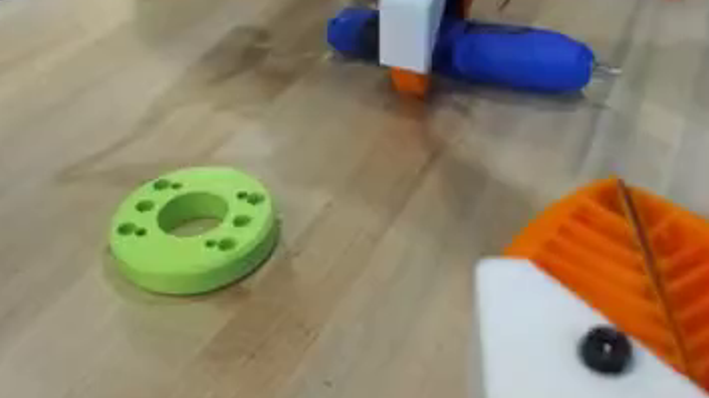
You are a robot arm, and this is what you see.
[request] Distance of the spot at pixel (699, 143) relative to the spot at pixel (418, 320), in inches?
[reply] 9.9
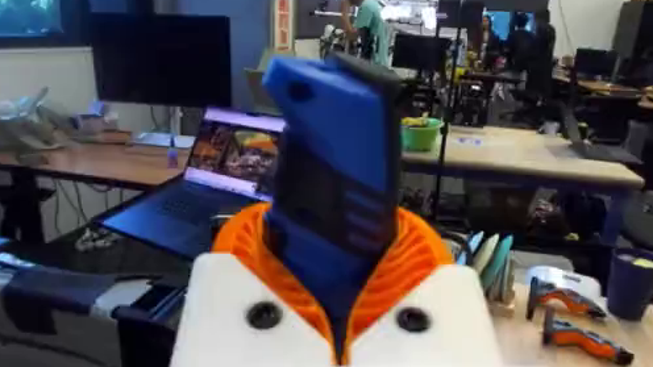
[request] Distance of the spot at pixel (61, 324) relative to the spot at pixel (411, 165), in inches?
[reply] 68.6
